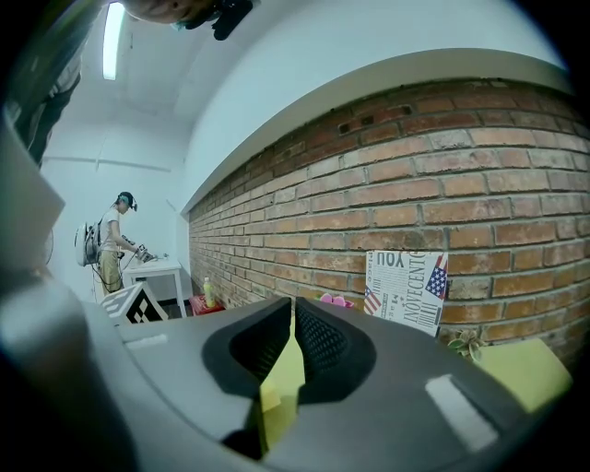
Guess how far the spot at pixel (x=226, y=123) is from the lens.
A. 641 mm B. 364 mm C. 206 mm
A
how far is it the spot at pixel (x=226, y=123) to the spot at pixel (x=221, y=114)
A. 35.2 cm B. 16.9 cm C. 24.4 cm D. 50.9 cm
C
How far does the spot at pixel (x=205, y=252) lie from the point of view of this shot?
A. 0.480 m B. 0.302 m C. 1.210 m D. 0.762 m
C
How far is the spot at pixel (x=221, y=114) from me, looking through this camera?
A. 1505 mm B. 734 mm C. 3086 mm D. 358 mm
B
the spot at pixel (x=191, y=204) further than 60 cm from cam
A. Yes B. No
A
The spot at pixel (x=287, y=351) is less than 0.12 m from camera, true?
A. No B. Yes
A
